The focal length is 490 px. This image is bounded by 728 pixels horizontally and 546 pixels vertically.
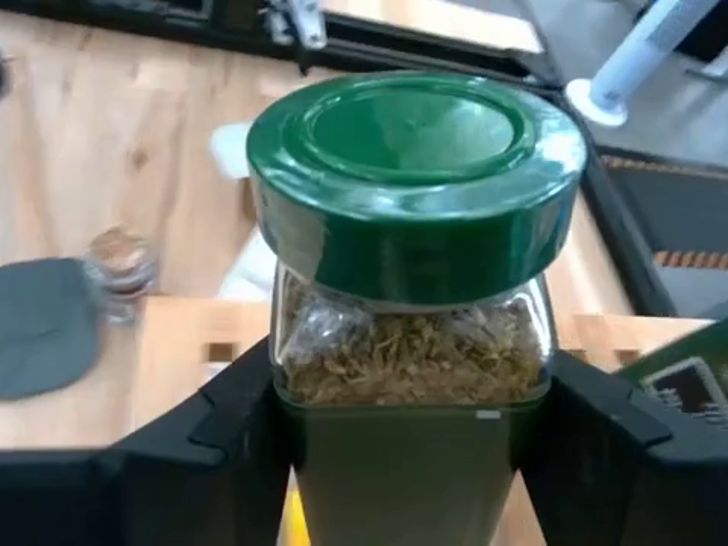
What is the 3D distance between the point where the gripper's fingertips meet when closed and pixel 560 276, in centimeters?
38.7

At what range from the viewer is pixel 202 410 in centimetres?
6.8

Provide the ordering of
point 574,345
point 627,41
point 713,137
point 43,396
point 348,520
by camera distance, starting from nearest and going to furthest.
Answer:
point 348,520 < point 574,345 < point 43,396 < point 627,41 < point 713,137

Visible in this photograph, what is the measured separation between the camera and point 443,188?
0.199ft

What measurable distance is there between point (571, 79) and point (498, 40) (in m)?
1.92

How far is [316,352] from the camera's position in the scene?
0.07m

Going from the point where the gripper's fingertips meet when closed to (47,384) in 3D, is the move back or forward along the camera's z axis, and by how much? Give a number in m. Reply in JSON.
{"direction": "forward", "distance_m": 0.170}

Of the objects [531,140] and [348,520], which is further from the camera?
[348,520]

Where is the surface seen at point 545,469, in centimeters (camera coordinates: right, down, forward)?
(3.0, 3.3, 8.3)

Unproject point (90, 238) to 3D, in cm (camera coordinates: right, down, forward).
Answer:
(-19.0, -2.4, 33.6)

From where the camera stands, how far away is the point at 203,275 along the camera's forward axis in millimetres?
349

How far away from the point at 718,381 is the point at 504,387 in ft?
0.34

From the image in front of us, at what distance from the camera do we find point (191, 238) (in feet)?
1.18

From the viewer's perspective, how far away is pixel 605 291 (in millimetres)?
464

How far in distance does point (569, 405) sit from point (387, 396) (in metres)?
0.03

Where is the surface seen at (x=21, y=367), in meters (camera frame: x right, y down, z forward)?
(-0.198, 0.055, 0.278)

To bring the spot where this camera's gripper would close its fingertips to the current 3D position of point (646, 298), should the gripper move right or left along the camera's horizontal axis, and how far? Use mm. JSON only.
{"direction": "right", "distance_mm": 247}

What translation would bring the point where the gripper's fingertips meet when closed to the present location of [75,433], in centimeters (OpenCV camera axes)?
(-17.2, 7.4, 16.6)

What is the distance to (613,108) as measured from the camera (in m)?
2.20

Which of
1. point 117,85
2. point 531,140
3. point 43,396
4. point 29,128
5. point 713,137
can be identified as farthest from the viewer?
point 713,137

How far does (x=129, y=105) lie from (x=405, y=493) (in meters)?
0.42

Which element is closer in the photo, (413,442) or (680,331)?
(413,442)

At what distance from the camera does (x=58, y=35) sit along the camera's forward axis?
42.1 centimetres

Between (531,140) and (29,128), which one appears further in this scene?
(29,128)

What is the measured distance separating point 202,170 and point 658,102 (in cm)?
270.8

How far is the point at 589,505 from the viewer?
0.233ft

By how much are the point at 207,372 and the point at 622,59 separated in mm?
2378
